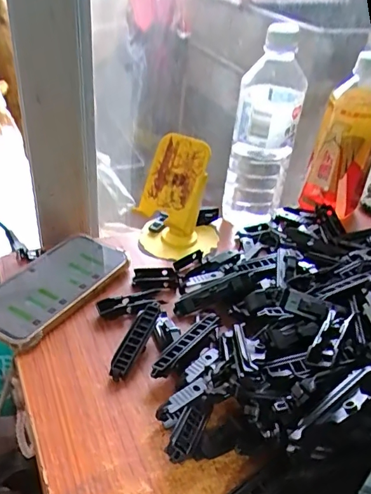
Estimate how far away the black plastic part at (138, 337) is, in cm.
41.3
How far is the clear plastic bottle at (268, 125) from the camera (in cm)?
54.8
